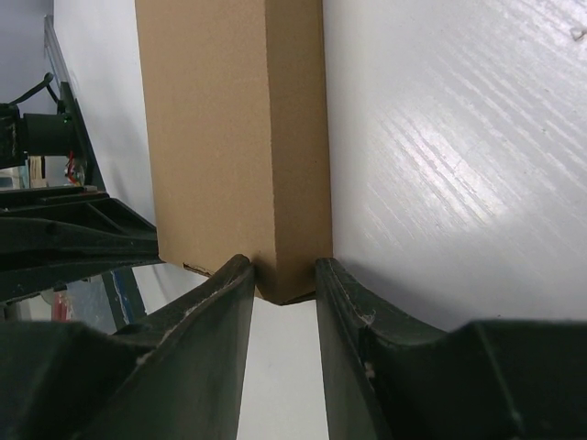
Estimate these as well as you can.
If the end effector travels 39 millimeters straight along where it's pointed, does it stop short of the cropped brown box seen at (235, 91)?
Yep
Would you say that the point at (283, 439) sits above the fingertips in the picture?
Nope
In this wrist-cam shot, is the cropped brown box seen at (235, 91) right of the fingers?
Nope
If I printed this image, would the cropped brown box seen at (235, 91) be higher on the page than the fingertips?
Yep
